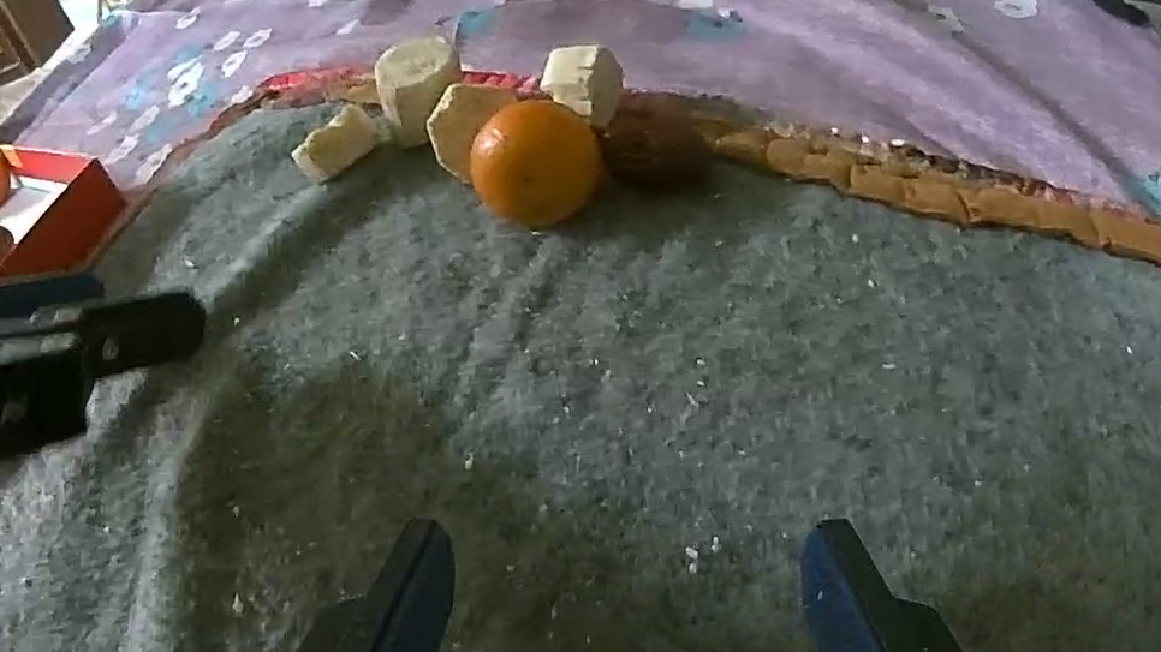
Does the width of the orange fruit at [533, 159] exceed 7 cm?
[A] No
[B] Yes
[A] No
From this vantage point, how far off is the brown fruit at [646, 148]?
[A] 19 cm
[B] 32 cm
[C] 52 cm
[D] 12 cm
[A] 19 cm
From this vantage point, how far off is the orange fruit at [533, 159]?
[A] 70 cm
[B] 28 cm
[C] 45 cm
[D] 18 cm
[D] 18 cm
